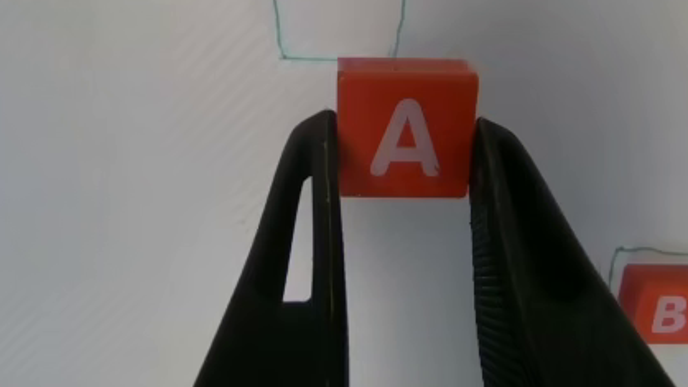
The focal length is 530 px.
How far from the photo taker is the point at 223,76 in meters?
0.189

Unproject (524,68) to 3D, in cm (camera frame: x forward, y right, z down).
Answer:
(18.7, 6.5, -4.5)

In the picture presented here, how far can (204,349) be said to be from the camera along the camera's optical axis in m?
0.240

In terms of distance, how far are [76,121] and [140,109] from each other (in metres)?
0.025

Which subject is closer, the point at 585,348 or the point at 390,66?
the point at 585,348

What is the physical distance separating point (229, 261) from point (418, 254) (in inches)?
3.05

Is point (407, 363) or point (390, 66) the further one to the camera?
point (407, 363)

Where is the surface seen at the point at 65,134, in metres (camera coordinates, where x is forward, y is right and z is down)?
(0.199, -0.104, -0.022)

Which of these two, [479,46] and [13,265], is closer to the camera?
[479,46]

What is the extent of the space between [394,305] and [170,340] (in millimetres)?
99

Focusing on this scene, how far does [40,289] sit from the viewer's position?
0.228 meters

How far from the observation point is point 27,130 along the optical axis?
0.651ft

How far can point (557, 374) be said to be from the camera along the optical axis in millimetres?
71

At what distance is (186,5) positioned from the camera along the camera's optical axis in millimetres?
179

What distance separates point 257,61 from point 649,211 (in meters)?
0.164

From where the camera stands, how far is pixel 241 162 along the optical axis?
0.666 ft

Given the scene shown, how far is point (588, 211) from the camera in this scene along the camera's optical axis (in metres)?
0.211
